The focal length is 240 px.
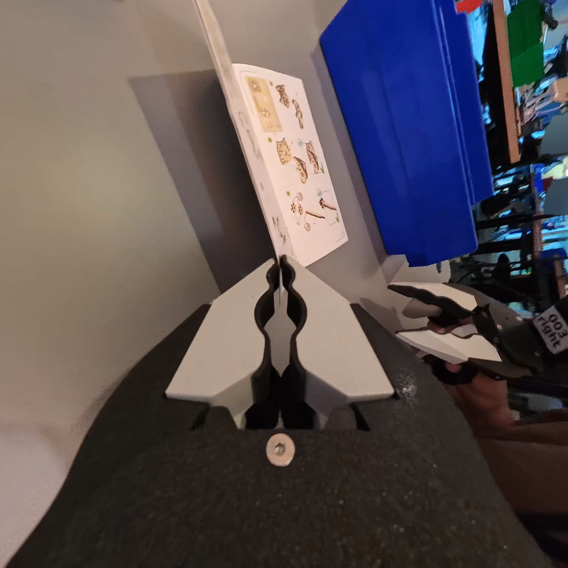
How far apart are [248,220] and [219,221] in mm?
24

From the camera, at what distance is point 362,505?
0.139ft

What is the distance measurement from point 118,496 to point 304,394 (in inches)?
1.96

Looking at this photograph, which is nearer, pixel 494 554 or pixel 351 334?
pixel 494 554

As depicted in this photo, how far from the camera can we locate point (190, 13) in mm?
160

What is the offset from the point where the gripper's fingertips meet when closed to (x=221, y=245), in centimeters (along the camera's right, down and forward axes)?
(-4.3, -1.2, 1.2)

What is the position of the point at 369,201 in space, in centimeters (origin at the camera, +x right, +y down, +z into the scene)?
(11.3, -10.9, 31.5)

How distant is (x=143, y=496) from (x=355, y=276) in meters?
0.264

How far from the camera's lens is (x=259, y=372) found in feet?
0.229

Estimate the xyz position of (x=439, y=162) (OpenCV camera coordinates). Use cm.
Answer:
(15.7, -12.2, 24.0)

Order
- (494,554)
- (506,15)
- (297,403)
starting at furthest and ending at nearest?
(506,15), (297,403), (494,554)

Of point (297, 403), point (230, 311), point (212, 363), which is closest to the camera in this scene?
point (212, 363)

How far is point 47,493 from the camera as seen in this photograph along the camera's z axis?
3.97 inches

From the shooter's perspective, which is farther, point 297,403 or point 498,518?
point 297,403

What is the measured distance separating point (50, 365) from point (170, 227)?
86mm

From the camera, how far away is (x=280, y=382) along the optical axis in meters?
0.188

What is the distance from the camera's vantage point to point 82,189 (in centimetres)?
11.6

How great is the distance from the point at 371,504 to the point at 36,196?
0.160 m

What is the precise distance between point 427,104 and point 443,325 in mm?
233

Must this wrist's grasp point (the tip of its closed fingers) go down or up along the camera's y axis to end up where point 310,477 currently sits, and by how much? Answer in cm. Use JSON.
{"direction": "down", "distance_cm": 5.2}

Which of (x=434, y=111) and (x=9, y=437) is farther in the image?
(x=434, y=111)

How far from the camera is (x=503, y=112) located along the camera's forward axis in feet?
3.806

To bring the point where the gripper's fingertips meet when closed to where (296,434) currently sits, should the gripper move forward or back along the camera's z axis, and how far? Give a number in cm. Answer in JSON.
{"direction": "back", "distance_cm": 10.1}

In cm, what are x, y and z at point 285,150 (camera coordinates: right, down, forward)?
(0.1, -11.9, 21.2)

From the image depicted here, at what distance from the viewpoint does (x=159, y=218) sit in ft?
0.455

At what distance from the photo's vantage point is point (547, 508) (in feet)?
0.720

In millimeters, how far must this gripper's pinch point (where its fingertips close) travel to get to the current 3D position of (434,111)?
215
